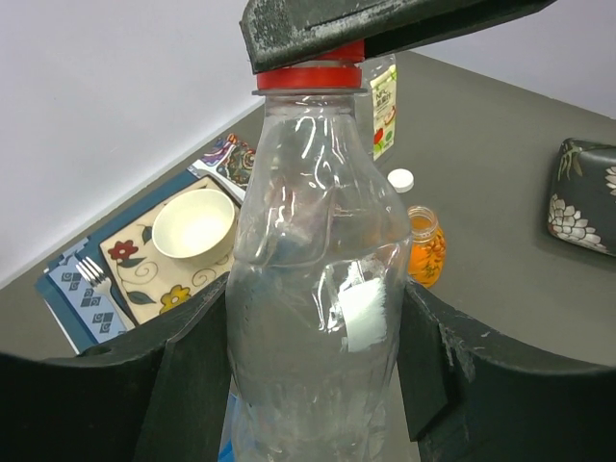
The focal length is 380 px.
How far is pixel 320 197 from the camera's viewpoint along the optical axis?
0.10 meters

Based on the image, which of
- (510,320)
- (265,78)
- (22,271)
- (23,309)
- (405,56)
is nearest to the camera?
(265,78)

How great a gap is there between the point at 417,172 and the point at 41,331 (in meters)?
0.61

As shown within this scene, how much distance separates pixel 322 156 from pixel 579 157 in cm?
58.1

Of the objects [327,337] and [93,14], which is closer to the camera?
[327,337]

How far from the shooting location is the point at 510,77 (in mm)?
698

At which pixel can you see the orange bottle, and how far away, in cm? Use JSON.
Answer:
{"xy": [426, 249], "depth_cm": 41.6}

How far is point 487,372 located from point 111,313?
0.57m

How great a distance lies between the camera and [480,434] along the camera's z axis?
0.07 metres

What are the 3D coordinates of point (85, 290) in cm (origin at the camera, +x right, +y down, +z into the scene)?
(-34.4, 8.8, 56.3)

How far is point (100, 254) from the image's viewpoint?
586 mm

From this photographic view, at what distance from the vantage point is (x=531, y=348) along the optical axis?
2.96 inches

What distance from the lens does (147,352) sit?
73mm

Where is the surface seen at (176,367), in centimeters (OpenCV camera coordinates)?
(-3.0, 3.0, 8.2)

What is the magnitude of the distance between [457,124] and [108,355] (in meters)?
0.68

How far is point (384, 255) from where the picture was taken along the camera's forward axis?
10.7 cm

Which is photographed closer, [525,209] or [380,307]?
[380,307]

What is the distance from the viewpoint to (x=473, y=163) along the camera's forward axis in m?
0.59

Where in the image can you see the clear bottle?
(318, 288)
